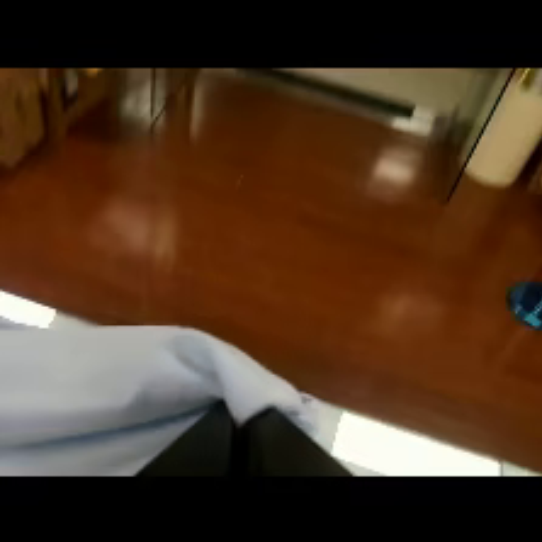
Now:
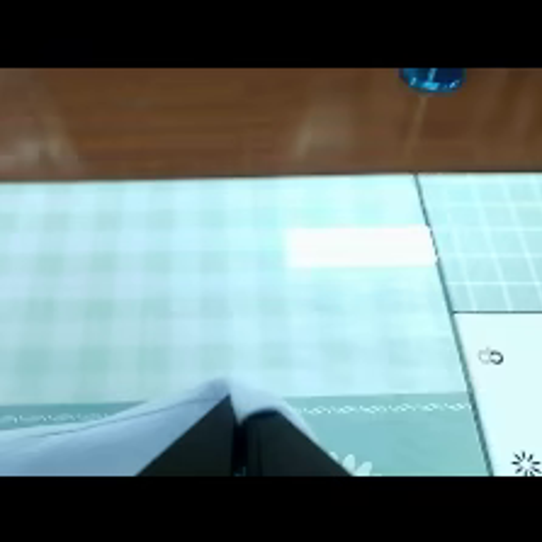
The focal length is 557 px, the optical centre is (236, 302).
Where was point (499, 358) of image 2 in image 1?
out of view
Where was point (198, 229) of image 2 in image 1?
hidden
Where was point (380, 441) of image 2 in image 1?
out of view
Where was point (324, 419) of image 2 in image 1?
out of view
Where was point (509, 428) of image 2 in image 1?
out of view
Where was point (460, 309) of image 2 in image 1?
out of view
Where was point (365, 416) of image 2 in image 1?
out of view
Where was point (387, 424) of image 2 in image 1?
out of view
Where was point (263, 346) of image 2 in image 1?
out of view
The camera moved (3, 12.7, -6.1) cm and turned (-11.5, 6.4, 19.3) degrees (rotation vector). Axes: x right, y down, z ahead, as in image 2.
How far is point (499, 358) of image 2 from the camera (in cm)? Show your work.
Same point in image 1: out of view, so can't triangulate
Estimated depth ~ 71.6 cm
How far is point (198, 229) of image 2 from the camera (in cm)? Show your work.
Same point in image 1: hidden, so can't triangulate
Estimated depth ~ 83.2 cm
